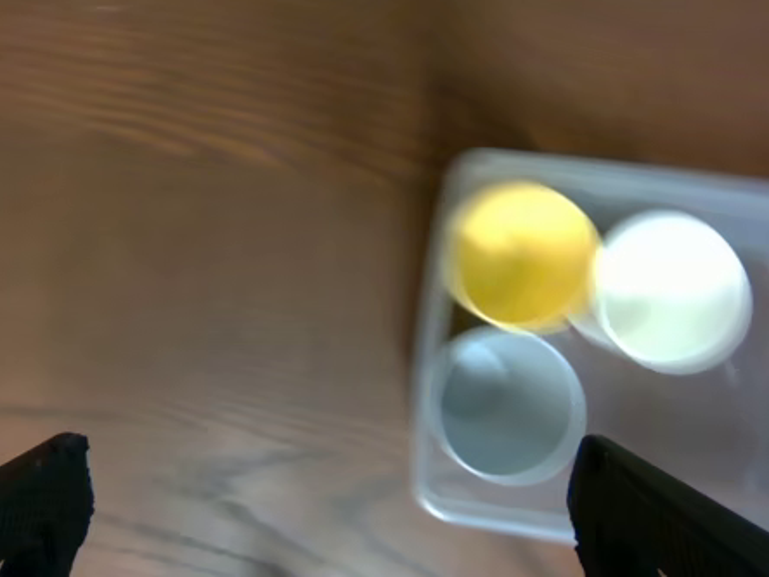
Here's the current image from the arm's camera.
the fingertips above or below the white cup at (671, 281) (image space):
Below
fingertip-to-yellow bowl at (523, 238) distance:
236mm
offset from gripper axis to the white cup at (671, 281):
Right 178mm, down 59mm
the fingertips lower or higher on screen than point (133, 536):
Higher
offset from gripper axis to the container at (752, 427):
Right 288mm, down 186mm
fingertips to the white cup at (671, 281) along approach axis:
182mm
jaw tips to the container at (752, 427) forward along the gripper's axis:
217mm
